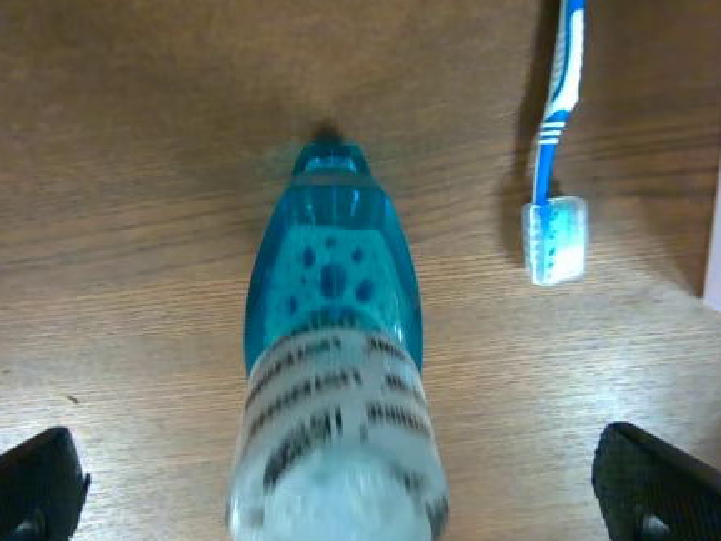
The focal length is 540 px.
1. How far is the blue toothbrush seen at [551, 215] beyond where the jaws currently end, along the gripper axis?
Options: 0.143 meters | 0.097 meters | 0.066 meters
0.143 meters
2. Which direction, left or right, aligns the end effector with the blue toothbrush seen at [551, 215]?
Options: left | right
right
